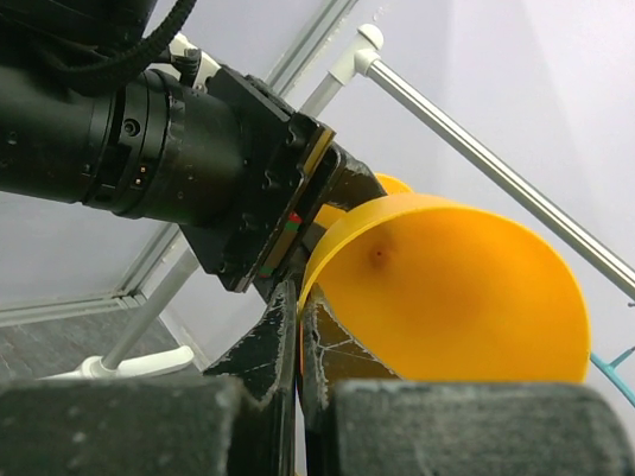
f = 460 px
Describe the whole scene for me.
A tilted, close-up view shows dark gripper fingers at the bottom edge and a black robot arm coming in from the left. A hollow, rounded yellow object is at the grippers, with its open side toward the camera. Behind it are pale panels and a frame of metal and white tubes with white joints.
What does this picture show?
It shows a hollow yellow object at the fingers of black robotic grippers, in front of pale panels and a tube frame.
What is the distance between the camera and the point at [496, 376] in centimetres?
about 15.8 cm
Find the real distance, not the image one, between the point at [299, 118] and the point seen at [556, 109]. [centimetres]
about 56.7 cm
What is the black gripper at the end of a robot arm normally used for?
It is normally used for grasping, holding and moving objects.
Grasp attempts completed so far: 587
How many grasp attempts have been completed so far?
So far, 587 grasp attempts have been completed.
